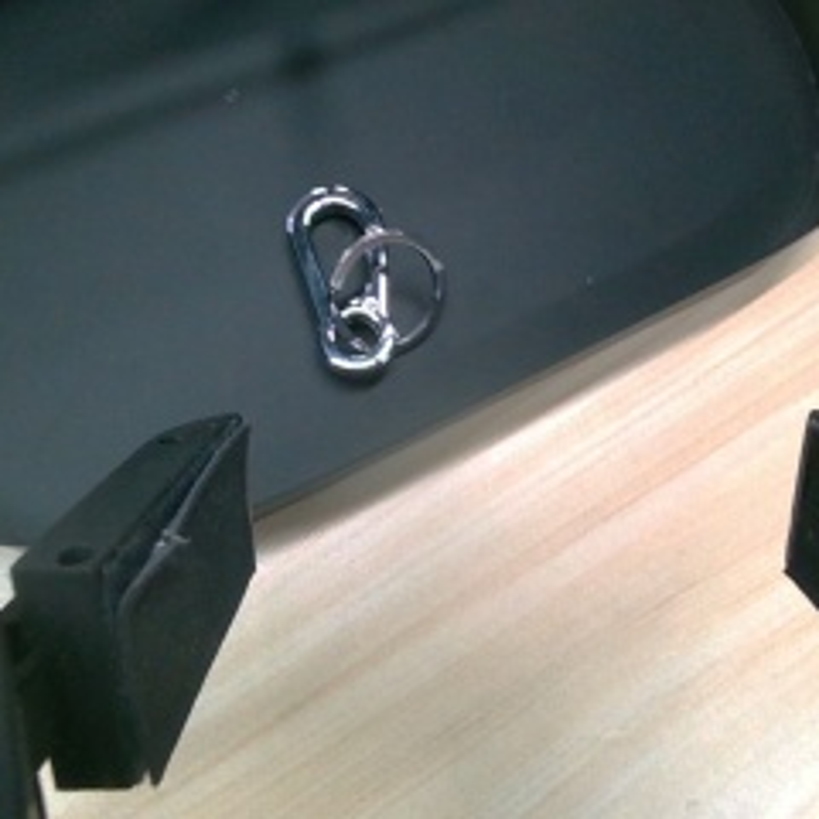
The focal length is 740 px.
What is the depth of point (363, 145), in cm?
19.6
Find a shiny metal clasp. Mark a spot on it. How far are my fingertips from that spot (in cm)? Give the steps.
Where the fingertips would meet: pixel (513, 459), depth ≈ 11.4 cm
Shiny metal clasp: pixel (363, 339), depth ≈ 18.2 cm
Forward = object depth − fingertip depth = 18.2 − 11.4 = 6.8 cm
Right of the fingertips ≈ -3.1 cm
Down from the fingertips ≈ -2.5 cm
Total distance = √(forward² + right² + down²) = √(6.8² + (-3.1)² + (-2.5)²) = 7.9 cm
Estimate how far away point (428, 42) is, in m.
0.209
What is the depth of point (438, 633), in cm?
17.0
